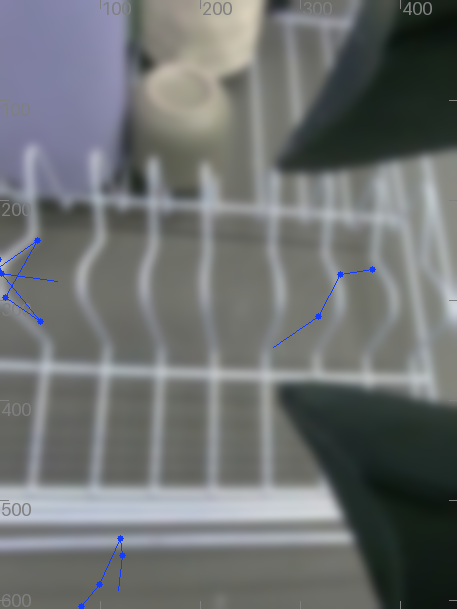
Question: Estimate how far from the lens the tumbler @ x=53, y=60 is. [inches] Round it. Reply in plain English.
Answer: The camera is 8 in from the tumbler @ x=53, y=60.

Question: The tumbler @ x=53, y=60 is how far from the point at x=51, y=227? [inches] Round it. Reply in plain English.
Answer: It comes to 5 in.

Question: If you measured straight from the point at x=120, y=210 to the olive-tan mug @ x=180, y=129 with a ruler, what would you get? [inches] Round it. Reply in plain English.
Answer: Close to 3 in.

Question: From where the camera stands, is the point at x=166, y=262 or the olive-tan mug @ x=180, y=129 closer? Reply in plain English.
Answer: The olive-tan mug @ x=180, y=129, I think.

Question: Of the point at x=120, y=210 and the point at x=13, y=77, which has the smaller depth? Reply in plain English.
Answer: It's the point at x=13, y=77.

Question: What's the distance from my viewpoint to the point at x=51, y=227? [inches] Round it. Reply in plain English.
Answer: 12 in.

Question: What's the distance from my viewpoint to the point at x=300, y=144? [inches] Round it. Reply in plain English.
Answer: I'd say 5 in.

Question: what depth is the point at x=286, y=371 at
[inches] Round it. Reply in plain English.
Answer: Roughly 12 in.

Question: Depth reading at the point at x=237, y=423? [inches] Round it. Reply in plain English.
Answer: 11 in.

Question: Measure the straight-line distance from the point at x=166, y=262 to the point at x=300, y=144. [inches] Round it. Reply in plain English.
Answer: I get 8 in.

